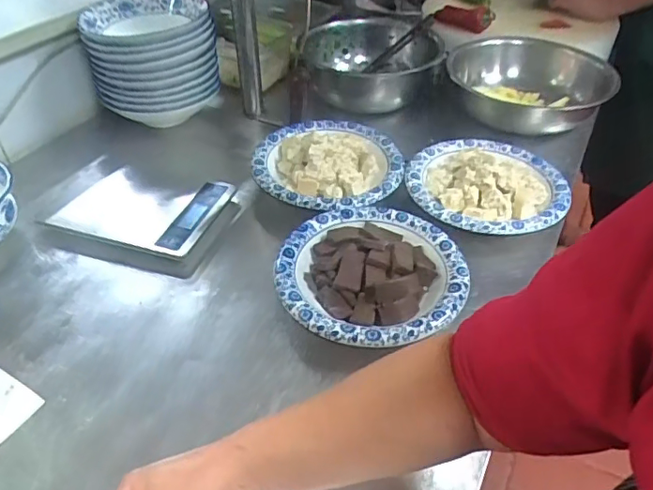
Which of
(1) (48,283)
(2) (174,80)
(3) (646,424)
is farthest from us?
(2) (174,80)

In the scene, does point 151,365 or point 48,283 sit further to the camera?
point 48,283

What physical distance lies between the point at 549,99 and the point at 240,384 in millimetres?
762

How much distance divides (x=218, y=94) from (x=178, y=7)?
6.05 inches

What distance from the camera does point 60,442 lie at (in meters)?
0.493

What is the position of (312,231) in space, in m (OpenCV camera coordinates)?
(-0.017, -0.017, 0.660)

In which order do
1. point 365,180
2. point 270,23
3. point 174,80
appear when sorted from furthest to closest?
1. point 270,23
2. point 174,80
3. point 365,180

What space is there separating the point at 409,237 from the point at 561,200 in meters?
0.217

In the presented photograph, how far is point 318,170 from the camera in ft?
2.440

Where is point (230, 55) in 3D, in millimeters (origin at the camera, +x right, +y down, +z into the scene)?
(-190, -373, 1054)

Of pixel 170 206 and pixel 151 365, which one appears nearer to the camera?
pixel 151 365

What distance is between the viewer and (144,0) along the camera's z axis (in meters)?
0.917

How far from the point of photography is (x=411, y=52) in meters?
1.093

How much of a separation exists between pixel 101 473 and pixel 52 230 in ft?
1.122

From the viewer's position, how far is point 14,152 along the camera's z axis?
2.770 feet

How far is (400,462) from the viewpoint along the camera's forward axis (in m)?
0.381

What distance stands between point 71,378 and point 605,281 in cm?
50.2

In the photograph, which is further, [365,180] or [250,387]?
[365,180]

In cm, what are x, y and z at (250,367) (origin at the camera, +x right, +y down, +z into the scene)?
(-7.8, 12.6, 55.1)

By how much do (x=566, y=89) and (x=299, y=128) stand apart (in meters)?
0.474

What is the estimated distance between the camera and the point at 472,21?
1345mm

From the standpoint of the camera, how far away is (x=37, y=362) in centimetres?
55.8

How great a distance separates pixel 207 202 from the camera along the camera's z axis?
72.9cm
